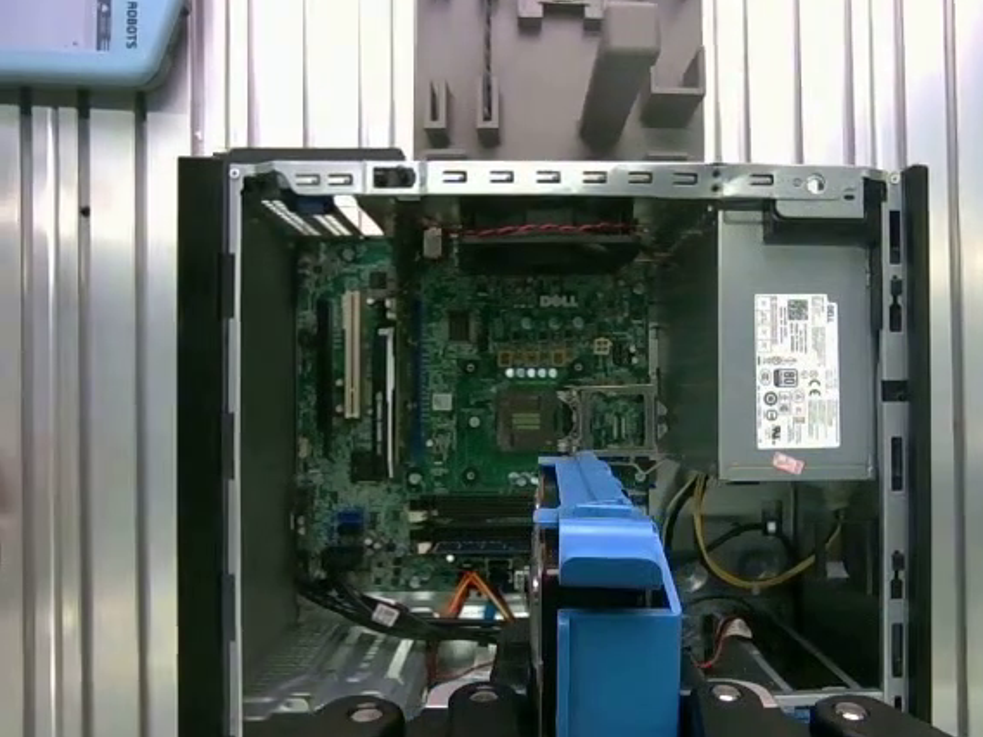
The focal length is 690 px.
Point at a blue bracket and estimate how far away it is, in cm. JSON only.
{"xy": [615, 653], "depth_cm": 11.4}
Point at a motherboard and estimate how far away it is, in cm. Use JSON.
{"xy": [445, 376], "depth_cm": 47.8}
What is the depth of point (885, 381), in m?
0.337
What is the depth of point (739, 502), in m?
0.494
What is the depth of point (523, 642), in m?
0.146
